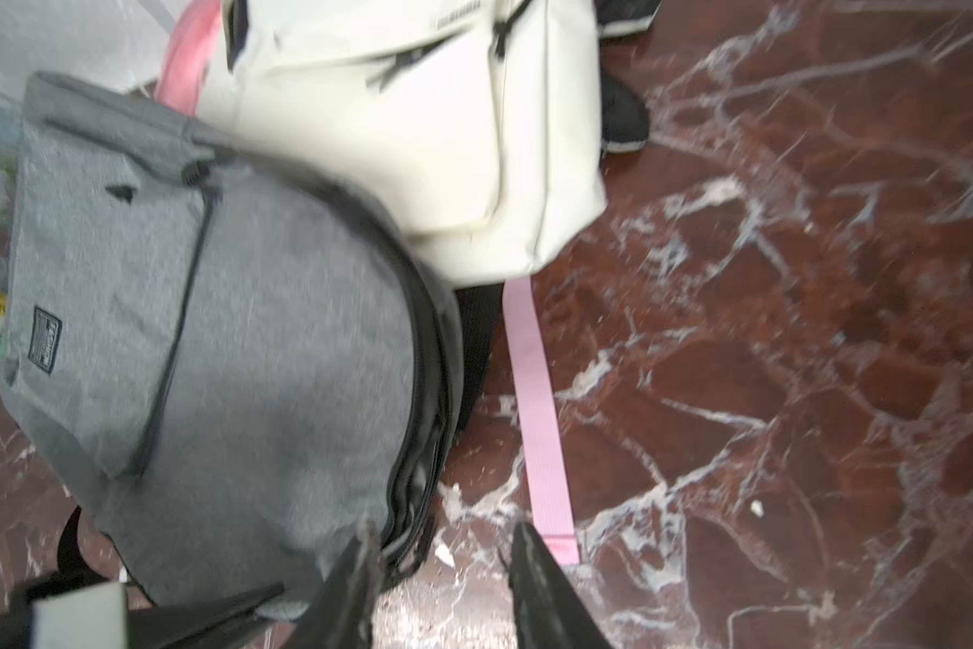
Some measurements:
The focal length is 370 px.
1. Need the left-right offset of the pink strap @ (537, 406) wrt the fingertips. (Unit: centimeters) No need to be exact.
Right by 7 centimeters.
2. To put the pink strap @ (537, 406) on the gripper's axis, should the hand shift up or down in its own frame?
Down.
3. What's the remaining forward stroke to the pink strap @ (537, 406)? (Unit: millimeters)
Around 151 millimeters.
